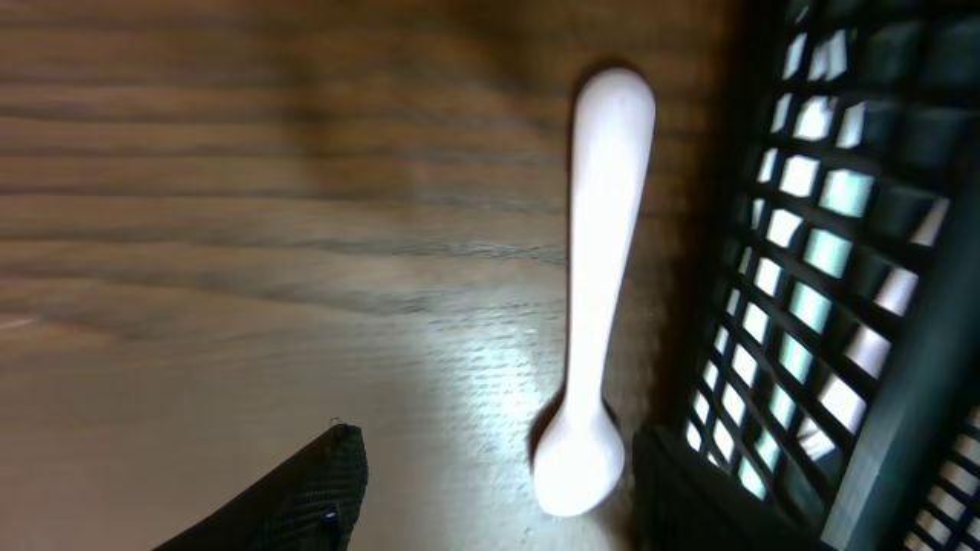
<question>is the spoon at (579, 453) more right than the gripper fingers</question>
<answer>Yes.</answer>
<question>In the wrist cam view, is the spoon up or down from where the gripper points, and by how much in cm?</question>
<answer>Down by 6.1 centimetres.</answer>
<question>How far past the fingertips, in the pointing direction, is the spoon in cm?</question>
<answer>5.9 centimetres.</answer>
